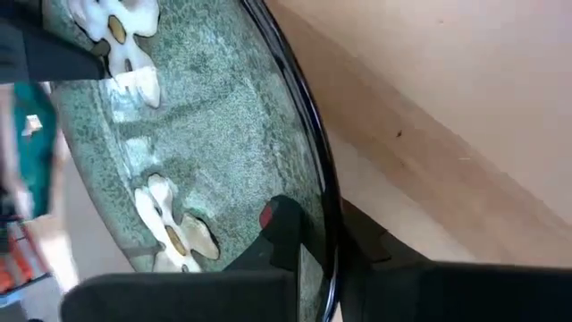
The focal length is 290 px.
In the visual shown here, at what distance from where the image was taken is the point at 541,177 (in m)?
0.097

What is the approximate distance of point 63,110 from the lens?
0.177m

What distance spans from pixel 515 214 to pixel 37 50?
21.0 centimetres

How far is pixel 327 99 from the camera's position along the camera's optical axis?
13.9cm

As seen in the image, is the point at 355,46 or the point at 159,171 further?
the point at 159,171

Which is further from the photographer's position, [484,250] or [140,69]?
[140,69]

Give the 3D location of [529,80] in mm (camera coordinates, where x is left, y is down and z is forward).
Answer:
(-80, -27, 94)

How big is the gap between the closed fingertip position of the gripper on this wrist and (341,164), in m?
0.041

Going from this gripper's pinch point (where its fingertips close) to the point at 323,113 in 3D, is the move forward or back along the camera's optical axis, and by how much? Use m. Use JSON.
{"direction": "forward", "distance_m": 0.032}

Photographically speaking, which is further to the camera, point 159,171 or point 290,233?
point 159,171

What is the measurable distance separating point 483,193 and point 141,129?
0.519 ft

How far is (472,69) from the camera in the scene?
0.335 ft

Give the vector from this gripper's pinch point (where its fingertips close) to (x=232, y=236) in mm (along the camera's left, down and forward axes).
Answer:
(34, 15, 23)

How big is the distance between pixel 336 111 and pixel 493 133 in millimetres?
62

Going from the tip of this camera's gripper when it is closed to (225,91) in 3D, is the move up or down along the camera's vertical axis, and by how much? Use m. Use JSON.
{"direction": "up", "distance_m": 0.045}

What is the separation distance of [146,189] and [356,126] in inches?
4.78

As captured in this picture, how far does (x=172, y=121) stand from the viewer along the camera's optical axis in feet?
0.445

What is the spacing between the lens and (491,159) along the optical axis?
10.4cm

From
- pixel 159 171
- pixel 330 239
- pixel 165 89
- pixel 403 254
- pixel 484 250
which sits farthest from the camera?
pixel 159 171

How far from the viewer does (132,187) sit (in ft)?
0.567

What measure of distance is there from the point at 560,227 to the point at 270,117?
0.105 metres

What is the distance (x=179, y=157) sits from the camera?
0.142m

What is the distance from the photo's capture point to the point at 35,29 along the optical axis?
131mm

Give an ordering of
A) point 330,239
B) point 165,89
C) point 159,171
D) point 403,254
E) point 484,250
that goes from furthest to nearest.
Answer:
point 159,171 → point 165,89 → point 484,250 → point 330,239 → point 403,254

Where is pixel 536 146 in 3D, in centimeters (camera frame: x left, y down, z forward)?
(-8.4, -0.5, 9.6)

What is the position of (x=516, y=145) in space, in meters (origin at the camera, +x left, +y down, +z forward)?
(-0.080, -0.006, 0.099)

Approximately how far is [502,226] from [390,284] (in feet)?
0.261
